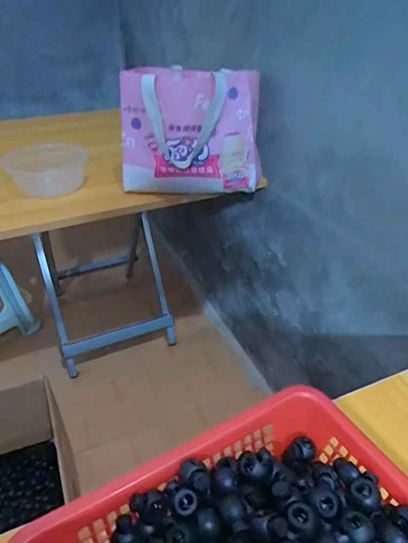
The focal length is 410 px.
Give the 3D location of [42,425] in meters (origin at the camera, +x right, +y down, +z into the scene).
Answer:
(-0.287, 0.273, 0.726)

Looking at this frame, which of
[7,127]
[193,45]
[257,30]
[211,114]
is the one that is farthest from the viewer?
[193,45]

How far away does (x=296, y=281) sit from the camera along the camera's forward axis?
79.9 centimetres

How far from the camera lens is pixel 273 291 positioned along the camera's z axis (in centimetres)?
88.5

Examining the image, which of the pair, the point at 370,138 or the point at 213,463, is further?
the point at 370,138

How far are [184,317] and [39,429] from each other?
54.2 centimetres

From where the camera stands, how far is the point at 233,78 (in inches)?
26.16

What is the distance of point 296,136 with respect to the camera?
0.721 metres

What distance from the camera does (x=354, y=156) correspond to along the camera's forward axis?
0.602 meters

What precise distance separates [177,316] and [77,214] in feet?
1.924

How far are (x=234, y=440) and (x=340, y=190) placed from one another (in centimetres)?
46.6

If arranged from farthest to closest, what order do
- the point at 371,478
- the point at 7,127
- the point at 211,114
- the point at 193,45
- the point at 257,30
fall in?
the point at 193,45
the point at 7,127
the point at 257,30
the point at 211,114
the point at 371,478

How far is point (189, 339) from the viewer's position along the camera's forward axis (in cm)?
114.4

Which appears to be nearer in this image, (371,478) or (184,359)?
(371,478)

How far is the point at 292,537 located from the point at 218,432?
7.3 centimetres

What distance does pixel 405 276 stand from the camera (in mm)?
545

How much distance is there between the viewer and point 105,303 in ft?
4.171

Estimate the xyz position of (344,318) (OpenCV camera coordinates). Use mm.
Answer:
(237, 80, 691)

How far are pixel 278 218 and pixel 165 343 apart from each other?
508 mm

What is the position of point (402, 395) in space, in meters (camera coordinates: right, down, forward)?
(0.188, 0.117, 0.388)

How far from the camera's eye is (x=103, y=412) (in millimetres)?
976

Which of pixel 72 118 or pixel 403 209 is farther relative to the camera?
pixel 72 118

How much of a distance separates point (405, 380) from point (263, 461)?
217 millimetres
